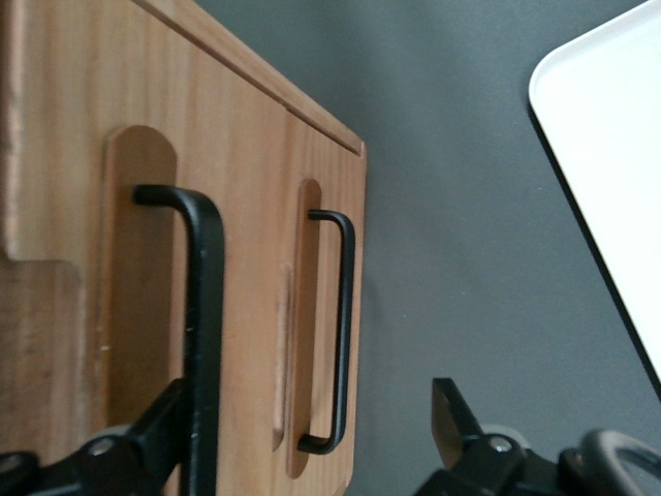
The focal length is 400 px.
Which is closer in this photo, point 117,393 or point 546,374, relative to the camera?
point 117,393

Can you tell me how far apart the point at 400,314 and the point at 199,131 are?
0.273 m

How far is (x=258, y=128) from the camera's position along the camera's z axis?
0.698ft

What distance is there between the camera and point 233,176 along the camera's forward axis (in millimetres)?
194

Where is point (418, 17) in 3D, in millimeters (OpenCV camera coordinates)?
(79, -219, 374)

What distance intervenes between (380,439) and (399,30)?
0.401m

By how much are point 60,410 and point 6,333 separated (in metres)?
0.029

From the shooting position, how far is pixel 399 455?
38.6cm

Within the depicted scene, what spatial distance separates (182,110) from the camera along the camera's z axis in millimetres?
159

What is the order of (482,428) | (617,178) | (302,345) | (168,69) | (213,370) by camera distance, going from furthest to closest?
(617,178), (302,345), (168,69), (213,370), (482,428)

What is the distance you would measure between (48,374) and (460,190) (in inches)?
13.00

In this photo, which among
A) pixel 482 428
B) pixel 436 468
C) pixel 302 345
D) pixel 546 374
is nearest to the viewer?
pixel 482 428

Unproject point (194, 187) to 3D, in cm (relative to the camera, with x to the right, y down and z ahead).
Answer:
(-5.9, -2.6, 16.7)

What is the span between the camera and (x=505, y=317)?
350mm

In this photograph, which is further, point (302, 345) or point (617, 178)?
point (617, 178)

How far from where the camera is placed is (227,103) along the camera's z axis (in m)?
0.187

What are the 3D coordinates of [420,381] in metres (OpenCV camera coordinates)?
(0.082, 0.127, 0.378)

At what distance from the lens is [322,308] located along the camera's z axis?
0.294 metres

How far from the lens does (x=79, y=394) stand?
0.121 m

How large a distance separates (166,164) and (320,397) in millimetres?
208

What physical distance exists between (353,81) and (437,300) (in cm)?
23.1

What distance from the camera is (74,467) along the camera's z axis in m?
0.092

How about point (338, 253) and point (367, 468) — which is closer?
point (338, 253)
